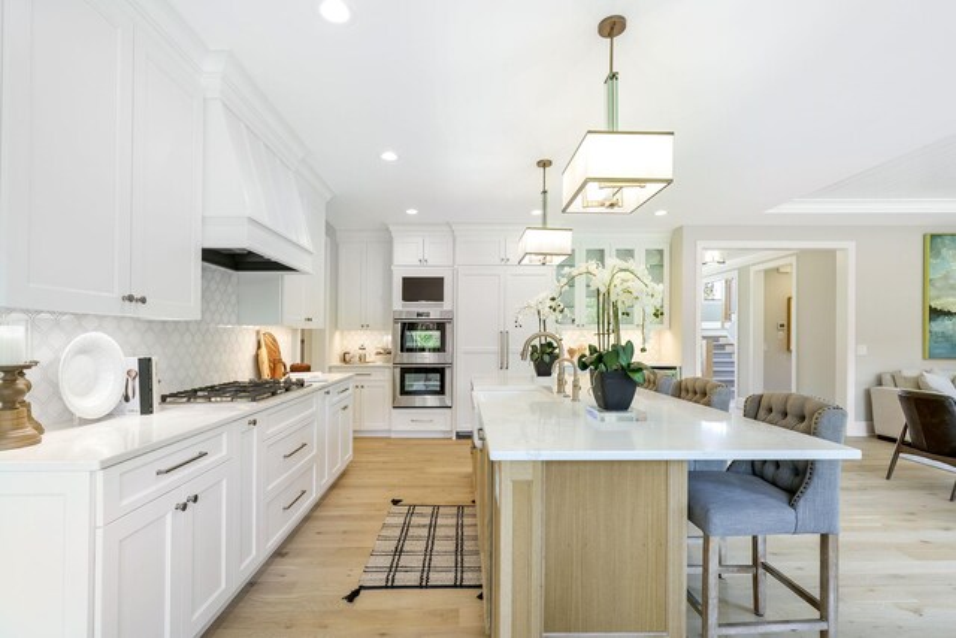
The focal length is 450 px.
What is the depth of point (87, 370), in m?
1.86
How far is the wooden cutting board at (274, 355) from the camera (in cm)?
368.9
